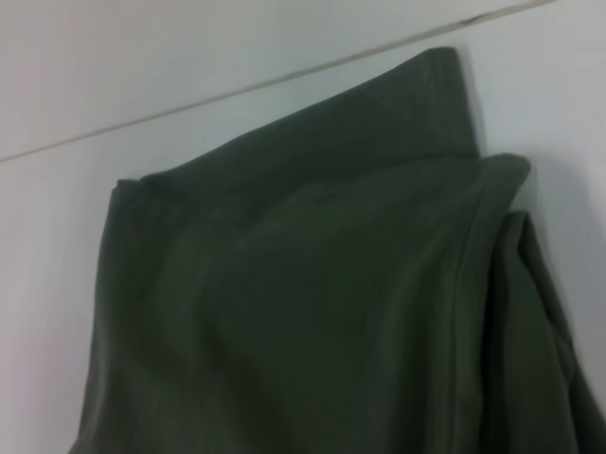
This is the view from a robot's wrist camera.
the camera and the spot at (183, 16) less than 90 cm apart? Yes.
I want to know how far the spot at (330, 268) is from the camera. 29.0 cm.
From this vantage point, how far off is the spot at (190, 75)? 40.8 cm.
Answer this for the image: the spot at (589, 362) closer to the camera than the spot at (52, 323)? Yes.
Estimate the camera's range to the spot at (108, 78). 46.1 cm.
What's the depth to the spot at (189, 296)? 33.4 cm.
